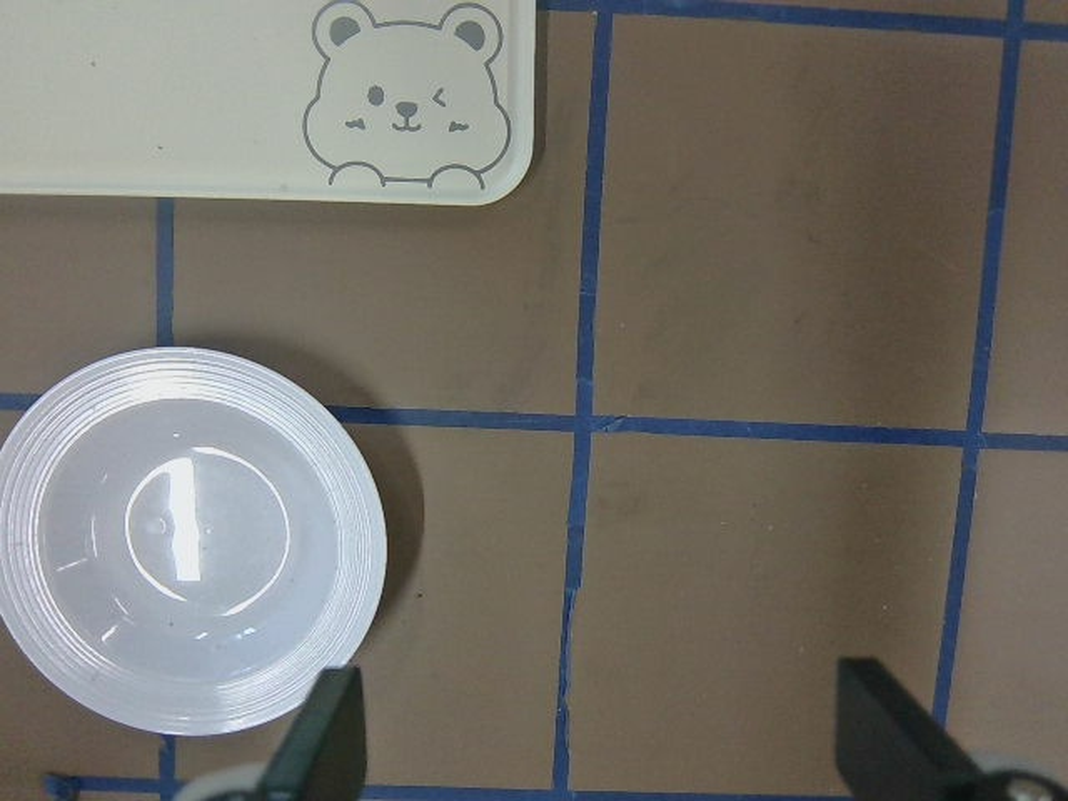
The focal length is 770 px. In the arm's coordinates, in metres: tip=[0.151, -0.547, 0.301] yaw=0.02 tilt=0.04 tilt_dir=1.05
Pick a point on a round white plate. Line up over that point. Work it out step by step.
Round white plate: pixel (194, 529)
Where the gripper would land: (548, 468)
Offset right in the picture: about -0.212 m
Offset up in the picture: about -0.033 m
Picture right, in the arm's axes = (cos(yaw), sin(yaw)) = (cos(0.02), sin(0.02)) = (1.000, 0.020)
Picture up, in the arm's axes = (-sin(yaw), cos(yaw)) = (-0.020, 1.000)
Move = offset right * picture right + offset up * picture up = -0.212 * (1.000, 0.020) + (-0.033) * (-0.020, 1.000) = (-0.211, -0.037) m
New position = tip + move = (0.151, -0.547) + (-0.211, -0.037) = (-0.060, -0.584) m
Length of the move = sqrt((-0.211)^2 + (-0.037)^2) = 0.214 m
Lined up to begin with (within 0.02 m)? 0.214 >= 0.02, so no
